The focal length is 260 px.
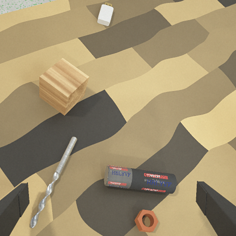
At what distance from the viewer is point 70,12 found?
0.263m

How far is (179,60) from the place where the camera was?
26.9cm

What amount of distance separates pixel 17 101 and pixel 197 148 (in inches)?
5.96

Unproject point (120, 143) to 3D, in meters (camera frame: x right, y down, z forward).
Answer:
(0.002, 0.020, 0.202)

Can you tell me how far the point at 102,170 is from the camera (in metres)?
0.187

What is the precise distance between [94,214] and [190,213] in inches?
2.81

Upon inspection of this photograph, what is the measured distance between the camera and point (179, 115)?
232mm

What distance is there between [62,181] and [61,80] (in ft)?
0.235

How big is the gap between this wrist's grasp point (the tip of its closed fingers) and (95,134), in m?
0.058

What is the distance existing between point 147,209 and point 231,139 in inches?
4.22

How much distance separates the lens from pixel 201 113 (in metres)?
0.240

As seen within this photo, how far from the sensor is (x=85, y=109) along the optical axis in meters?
0.209

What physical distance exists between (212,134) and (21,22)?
204 mm

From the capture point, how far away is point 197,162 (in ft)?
0.697

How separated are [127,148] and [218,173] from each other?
7.8 centimetres

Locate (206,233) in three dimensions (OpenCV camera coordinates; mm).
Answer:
(63, 82, 184)

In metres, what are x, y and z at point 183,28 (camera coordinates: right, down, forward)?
(0.076, -0.104, 0.299)

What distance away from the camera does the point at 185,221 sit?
184 millimetres

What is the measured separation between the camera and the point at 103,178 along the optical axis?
184 millimetres
